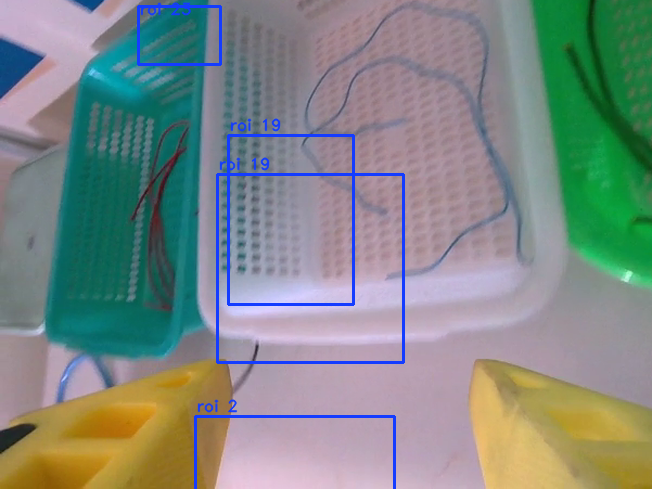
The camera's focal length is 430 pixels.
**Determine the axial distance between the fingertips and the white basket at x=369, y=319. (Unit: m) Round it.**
0.13

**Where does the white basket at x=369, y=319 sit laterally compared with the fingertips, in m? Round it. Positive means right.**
0.01

